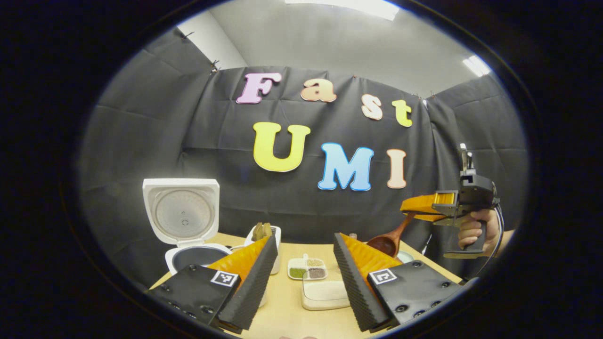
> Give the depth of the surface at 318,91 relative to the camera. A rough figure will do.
0.93 m.
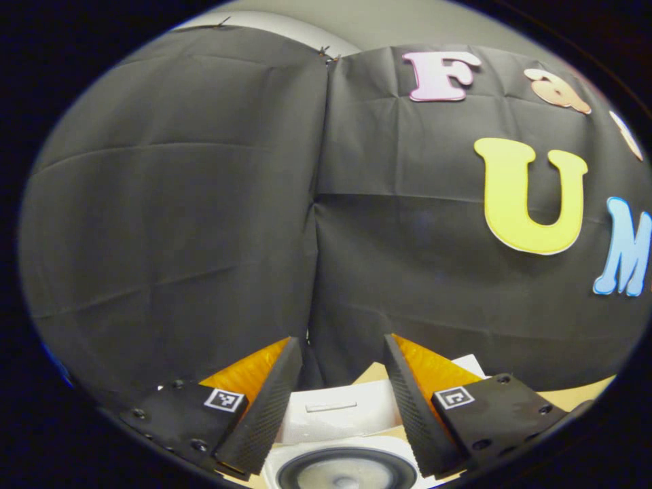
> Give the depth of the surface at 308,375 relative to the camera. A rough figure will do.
0.84 m.
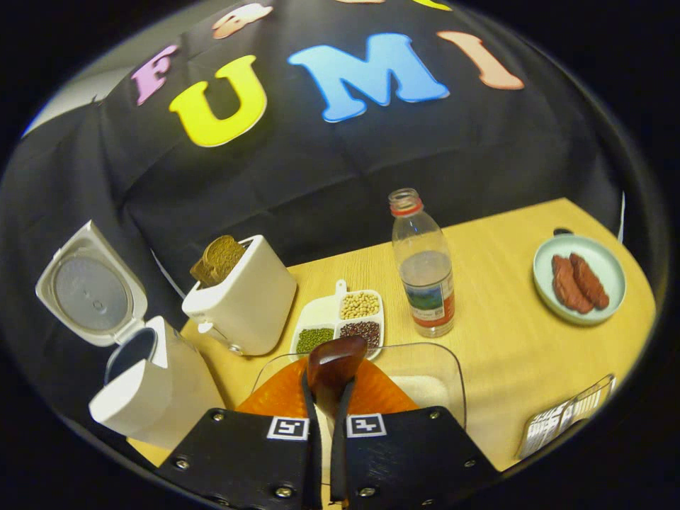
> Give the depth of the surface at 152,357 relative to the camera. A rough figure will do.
0.22 m.
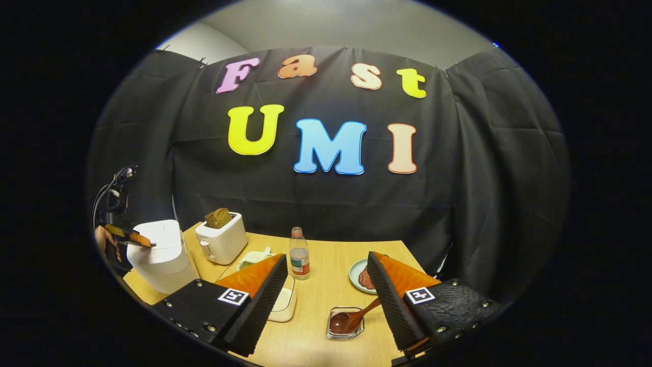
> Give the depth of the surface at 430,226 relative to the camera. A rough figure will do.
0.80 m.
